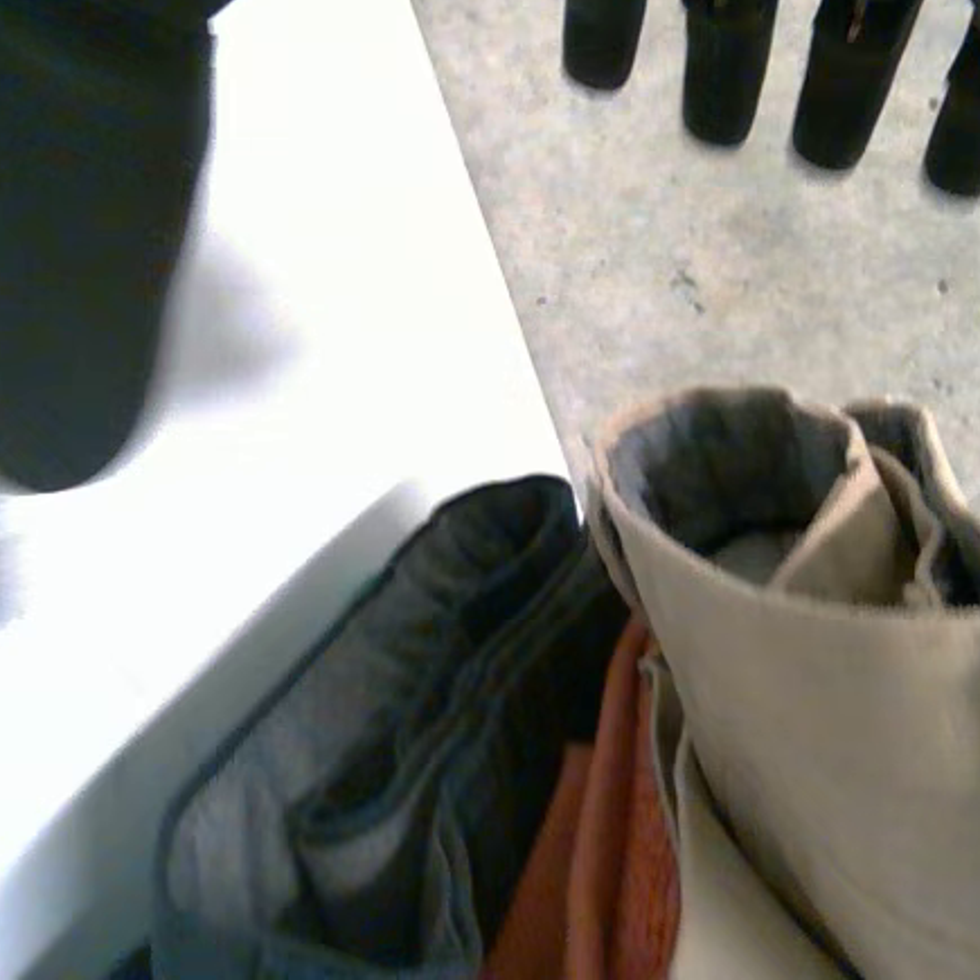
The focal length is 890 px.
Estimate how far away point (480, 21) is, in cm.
50.7
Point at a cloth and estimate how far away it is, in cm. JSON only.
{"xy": [354, 839], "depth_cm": 15.1}
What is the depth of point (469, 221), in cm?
51.5
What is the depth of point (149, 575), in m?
0.205
